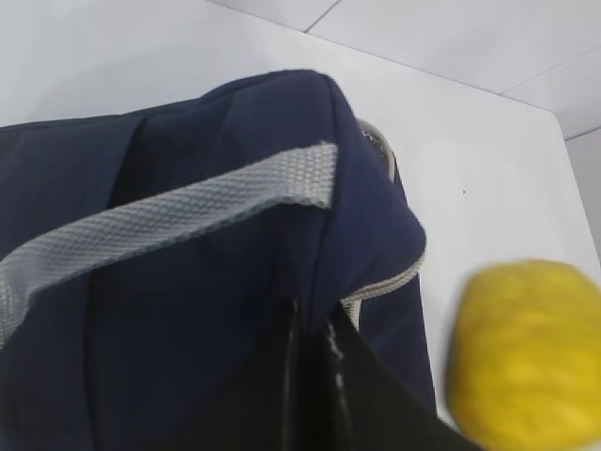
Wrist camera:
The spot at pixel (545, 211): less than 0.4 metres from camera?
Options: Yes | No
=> No
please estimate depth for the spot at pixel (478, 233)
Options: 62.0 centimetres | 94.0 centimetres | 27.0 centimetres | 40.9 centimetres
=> 62.0 centimetres
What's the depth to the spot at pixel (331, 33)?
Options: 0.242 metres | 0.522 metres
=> 0.522 metres
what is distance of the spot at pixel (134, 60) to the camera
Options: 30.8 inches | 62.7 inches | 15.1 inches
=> 15.1 inches
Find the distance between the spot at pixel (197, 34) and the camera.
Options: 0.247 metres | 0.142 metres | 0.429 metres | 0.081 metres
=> 0.429 metres
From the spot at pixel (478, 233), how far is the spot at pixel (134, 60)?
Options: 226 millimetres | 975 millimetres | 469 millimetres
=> 469 millimetres
